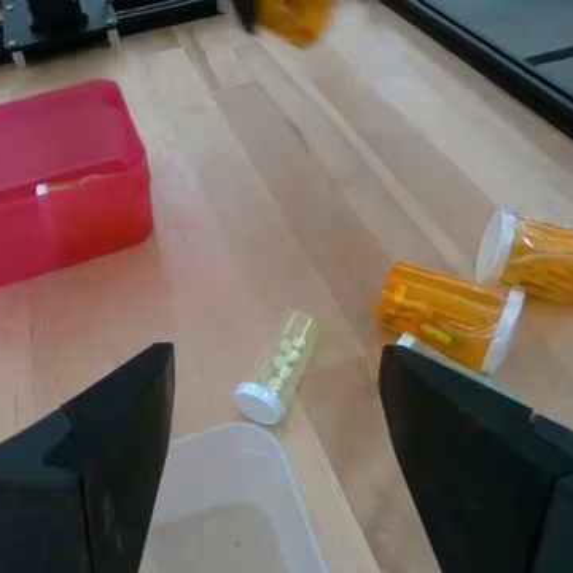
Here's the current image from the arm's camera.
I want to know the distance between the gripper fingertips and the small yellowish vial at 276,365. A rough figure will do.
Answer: Approximately 7 in
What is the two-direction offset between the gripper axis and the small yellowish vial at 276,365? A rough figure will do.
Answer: 1 in to the right / 3 in down
